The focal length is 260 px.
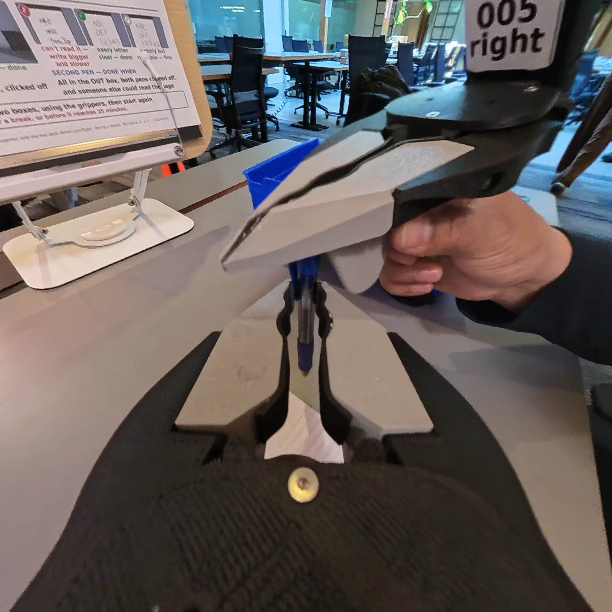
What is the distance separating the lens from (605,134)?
229.6 centimetres

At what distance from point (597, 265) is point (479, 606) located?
0.729ft

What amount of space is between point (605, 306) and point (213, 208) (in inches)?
20.44

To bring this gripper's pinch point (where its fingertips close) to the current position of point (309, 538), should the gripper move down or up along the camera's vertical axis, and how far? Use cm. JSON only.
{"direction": "down", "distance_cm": 5.3}

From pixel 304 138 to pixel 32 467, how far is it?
14.062ft

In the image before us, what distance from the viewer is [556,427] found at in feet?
0.71

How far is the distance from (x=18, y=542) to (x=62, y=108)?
1.167 ft

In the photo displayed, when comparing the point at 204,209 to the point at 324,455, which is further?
the point at 204,209

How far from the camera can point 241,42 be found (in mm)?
2250

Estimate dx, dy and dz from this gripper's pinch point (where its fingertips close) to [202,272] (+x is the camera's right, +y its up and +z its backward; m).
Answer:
(-0.140, 0.032, -0.197)

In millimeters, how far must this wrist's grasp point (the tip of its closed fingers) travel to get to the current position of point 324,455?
137

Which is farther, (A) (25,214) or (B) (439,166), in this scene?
(A) (25,214)

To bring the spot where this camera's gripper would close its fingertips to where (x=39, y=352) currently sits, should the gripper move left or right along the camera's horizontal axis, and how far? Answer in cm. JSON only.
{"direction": "left", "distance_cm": 26.4}

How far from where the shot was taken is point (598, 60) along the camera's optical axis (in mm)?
4664

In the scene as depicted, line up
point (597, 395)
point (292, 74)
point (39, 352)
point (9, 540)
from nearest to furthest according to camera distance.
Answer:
point (9, 540), point (39, 352), point (597, 395), point (292, 74)

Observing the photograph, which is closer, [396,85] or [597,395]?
[597,395]

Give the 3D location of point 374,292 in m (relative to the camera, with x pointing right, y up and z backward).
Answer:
(0.088, 0.017, -0.331)

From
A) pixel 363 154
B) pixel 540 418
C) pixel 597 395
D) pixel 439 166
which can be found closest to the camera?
pixel 439 166

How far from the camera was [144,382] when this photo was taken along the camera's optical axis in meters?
0.23

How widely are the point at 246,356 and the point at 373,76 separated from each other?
2539mm

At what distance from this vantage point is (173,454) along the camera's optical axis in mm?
58

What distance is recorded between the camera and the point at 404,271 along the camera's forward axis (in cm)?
15.7

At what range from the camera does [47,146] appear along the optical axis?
25.0cm

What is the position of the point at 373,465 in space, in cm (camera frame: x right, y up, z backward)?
(1.4, -3.3, -5.3)

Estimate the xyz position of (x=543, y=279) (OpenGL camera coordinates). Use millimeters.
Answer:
(155, 17, -168)

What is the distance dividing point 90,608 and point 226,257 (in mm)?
88

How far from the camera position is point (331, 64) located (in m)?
3.68
